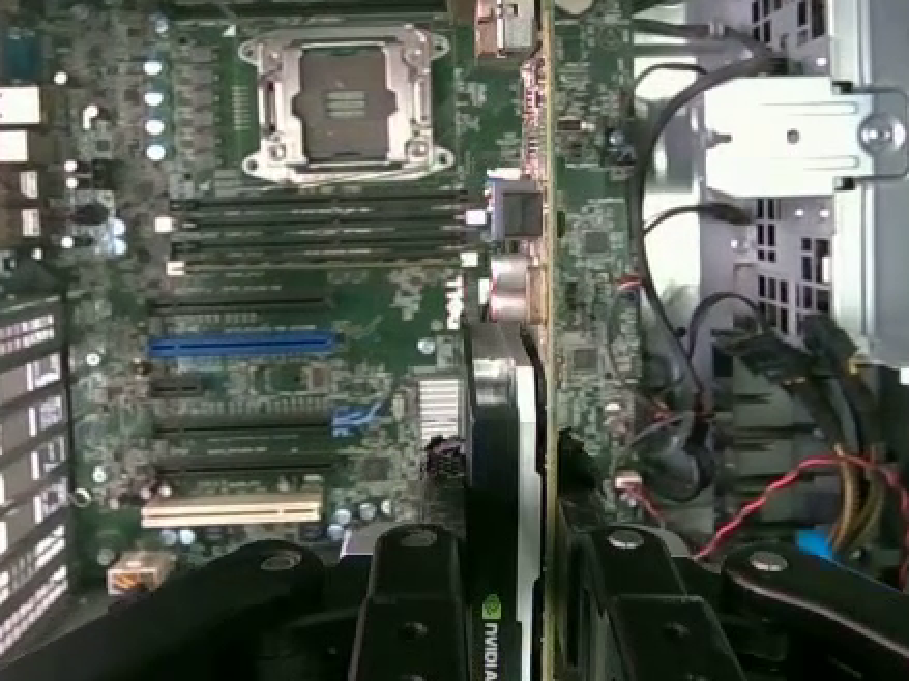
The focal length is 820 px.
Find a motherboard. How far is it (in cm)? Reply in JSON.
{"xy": [290, 172], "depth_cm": 40.0}
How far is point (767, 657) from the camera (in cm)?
9.4
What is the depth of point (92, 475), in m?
0.40
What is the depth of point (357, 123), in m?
0.40
